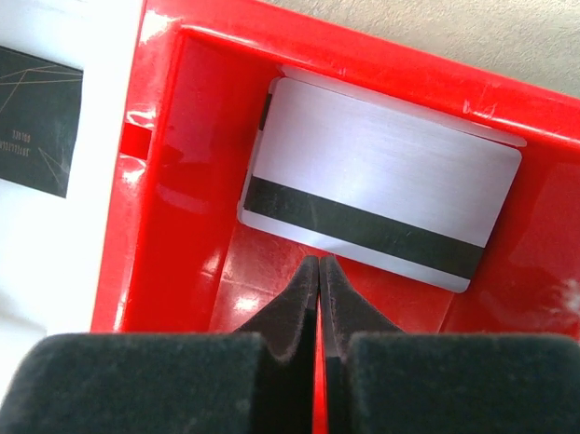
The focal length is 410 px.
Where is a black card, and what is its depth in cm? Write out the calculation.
Pixel: (26, 88)
Endpoints: (10, 181), (31, 56)
Span in pixels = √((31 − 10)² + (181 − 56)²) = 127 px
Real span ≈ 5.5 cm
Depth = focal length × real span ÷ span in pixels = 410 × 5.5 ÷ 127 = 17.8 cm
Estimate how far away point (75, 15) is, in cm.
15.9
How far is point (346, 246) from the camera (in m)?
0.149
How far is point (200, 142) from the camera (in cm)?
11.1
